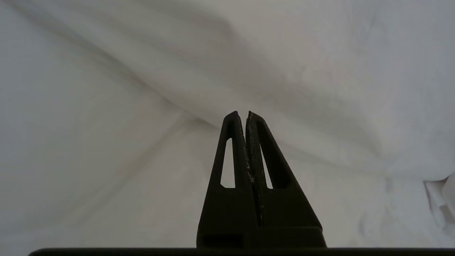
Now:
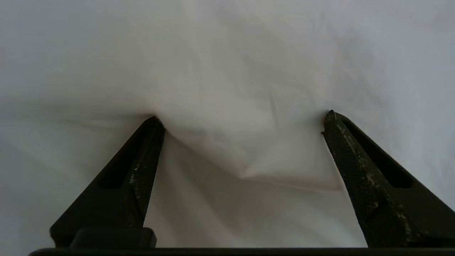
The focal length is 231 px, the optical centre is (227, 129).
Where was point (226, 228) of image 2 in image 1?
[168, 52]
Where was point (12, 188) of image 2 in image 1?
[35, 16]
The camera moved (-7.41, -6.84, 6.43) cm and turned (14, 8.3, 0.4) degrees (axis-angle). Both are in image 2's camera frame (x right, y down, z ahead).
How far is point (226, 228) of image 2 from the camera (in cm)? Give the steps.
Same point in image 1: (168, 52)
Lens distortion: small
Corrected for the turn = (168, 52) rotated by (-14, -8.3, -0.4) degrees = (134, 110)
Disparity in y = 110 - 228 = -118 px
Pixels from centre = 110 - 129 = -19 px
Depth = (focal length · move down - pixels from centre · move ahead) / disparity = (231 · (-6.84) - (-19) · 6.43) / (-118) = (-1580.04 - (-122.17)) / (-118) = -1457.87 / (-118) = 12.4 cm
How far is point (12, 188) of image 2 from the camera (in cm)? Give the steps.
Same point in image 1: (35, 16)
Lens distortion: small
Corrected for the turn = (35, 16) rotated by (-14, -8.3, -0.4) degrees = (-8, 71)
Disparity in y = 71 - 188 = -117 px
Pixels from centre = 71 - 129 = -58 px
Depth = (focal length · move down - pixels from centre · move ahead) / disparity = (231 · (-6.84) - (-58) · 6.43) / (-117) = (-1580.04 - (-372.94)) / (-117) = -1207.1 / (-117) = 10.3 cm
